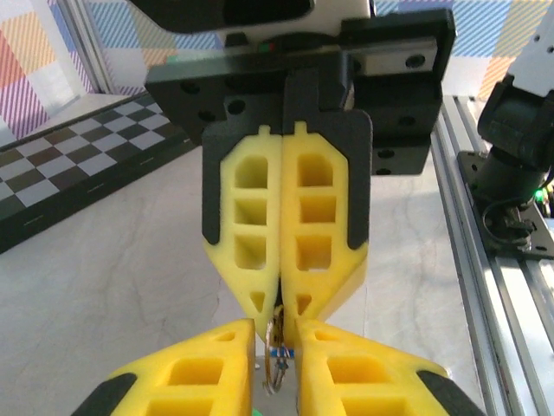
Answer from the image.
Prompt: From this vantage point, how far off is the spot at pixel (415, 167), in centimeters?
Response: Approx. 14.6 centimeters.

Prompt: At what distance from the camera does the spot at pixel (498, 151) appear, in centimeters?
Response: Approx. 38.6 centimeters.

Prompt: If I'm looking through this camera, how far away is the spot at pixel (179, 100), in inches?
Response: Approx. 4.8 inches.

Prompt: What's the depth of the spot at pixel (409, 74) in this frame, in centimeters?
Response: Approx. 11.6 centimeters.

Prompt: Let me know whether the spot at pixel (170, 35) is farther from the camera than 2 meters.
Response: Nope.

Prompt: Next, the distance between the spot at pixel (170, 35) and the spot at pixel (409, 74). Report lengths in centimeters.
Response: Approx. 72.3 centimeters.

